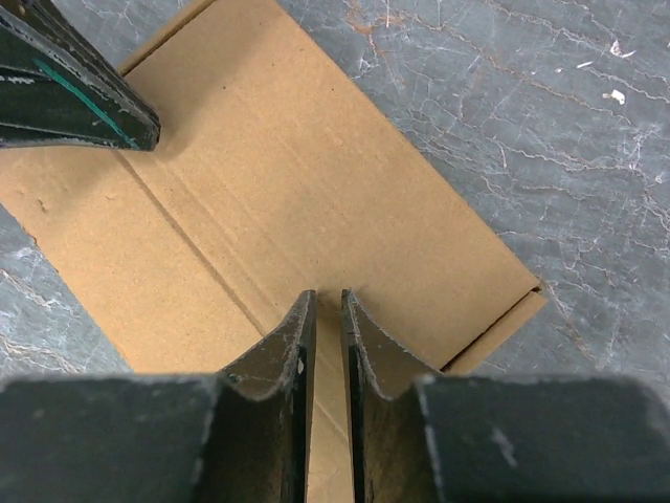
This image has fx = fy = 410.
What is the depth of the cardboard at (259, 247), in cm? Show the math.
Physical span ≈ 13.8 cm
Opposite edges: (133, 367), (390, 124)
Span in pixels = sqrt((390 - 133)^2 + (367 - 124)^2) = 354 px
Distance from the camera = focal length * physical span / span in pixels = 410 * 13.8 / 354 = 16.0 cm
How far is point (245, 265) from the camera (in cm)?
15.6
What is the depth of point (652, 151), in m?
0.201
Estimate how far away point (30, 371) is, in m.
0.212
